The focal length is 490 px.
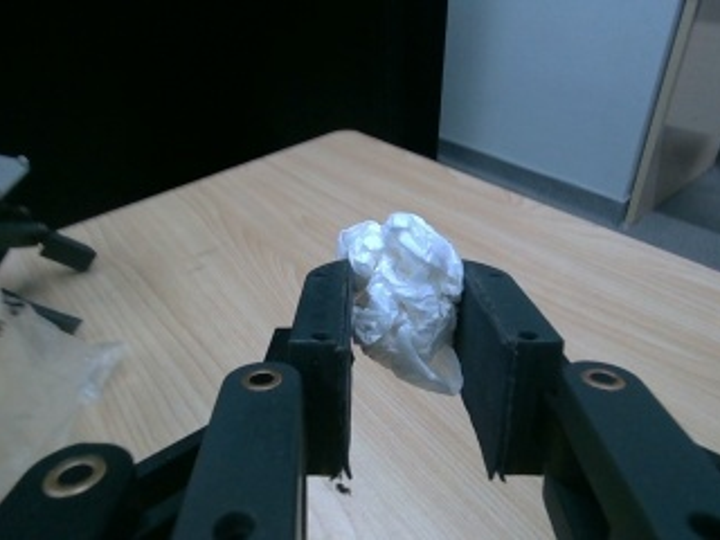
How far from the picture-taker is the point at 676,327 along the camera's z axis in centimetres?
33.3

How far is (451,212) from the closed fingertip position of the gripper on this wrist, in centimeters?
37.8

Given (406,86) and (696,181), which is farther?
(696,181)

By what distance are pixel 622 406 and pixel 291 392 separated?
4.2 cm

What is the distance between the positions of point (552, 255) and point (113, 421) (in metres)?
0.349

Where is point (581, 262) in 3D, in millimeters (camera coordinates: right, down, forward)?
(182, -7, 399)

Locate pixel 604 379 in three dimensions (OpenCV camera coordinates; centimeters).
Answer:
(3.4, 1.5, 6.8)

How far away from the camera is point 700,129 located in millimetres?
1236

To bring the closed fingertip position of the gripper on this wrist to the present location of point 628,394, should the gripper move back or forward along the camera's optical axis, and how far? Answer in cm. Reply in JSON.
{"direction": "back", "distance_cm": 4.9}

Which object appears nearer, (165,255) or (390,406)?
(390,406)

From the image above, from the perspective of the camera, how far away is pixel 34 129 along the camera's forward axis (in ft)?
3.510

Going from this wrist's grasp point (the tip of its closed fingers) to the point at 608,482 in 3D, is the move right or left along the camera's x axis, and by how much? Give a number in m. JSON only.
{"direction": "right", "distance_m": 0.017}

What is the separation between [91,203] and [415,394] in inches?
46.31

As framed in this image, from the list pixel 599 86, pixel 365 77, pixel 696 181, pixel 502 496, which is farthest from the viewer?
pixel 696 181

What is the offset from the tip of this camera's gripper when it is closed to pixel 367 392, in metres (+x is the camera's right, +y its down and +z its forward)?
(-0.005, 0.071, 0.196)

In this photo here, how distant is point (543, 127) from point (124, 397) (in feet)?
5.008

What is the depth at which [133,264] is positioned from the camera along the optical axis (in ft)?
1.452

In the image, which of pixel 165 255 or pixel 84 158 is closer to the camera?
pixel 165 255

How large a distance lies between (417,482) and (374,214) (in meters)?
0.279

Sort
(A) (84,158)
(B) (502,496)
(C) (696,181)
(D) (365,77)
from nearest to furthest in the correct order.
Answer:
1. (B) (502,496)
2. (A) (84,158)
3. (D) (365,77)
4. (C) (696,181)

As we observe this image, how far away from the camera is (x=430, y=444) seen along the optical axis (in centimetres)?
27.6

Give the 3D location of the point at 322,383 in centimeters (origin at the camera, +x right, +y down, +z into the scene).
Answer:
(-0.5, 1.7, 7.3)

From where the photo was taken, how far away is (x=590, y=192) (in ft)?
4.996

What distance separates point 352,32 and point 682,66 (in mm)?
894

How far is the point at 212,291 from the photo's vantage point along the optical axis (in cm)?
40.3

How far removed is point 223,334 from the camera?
0.361 m

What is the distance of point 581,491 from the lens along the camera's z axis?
0.210ft
